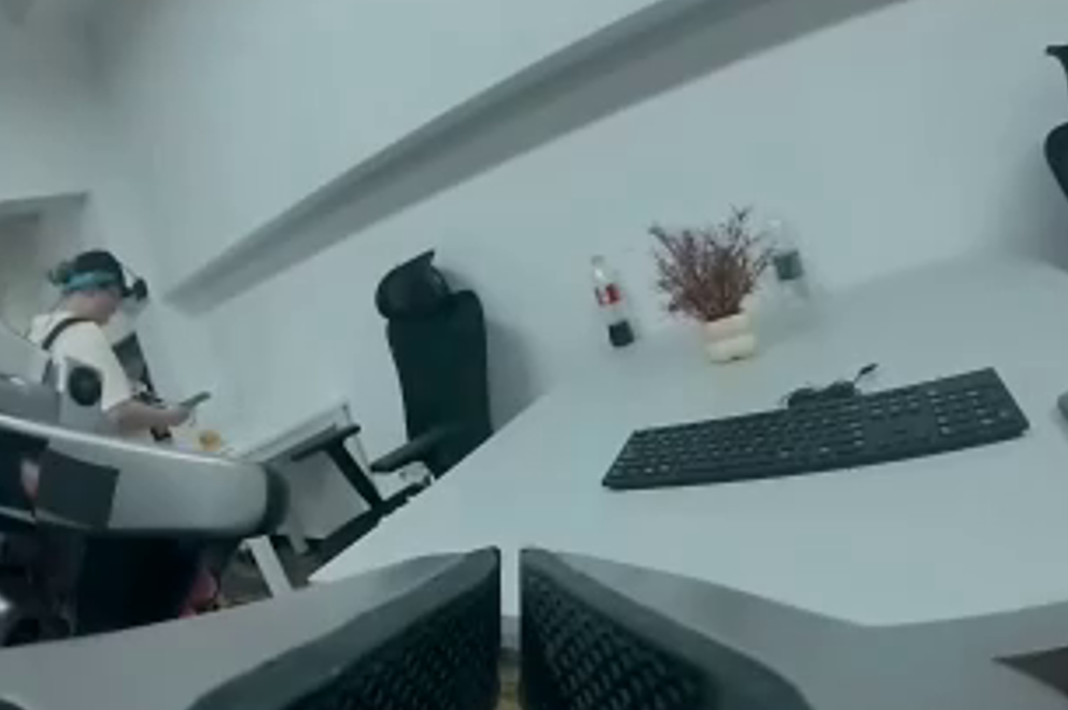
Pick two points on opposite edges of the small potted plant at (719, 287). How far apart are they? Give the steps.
Physical size ~ 17.3 cm
Opposite edges: (666, 300), (762, 278)
Size in the image = sqrt((762 - 666)**2 + (300 - 278)**2) = 98 px
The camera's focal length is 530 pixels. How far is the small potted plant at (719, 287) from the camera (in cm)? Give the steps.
Distance from the camera = focal length * physical size / size in the image = 530 * 17.3 / 98 = 93.6 cm
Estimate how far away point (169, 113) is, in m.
2.091
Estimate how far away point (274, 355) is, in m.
2.250
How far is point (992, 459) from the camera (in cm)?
35.1
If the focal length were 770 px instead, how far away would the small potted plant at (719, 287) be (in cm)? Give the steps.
Distance from the camera = focal length * physical size / size in the image = 770 * 17.3 / 98 = 135.9 cm
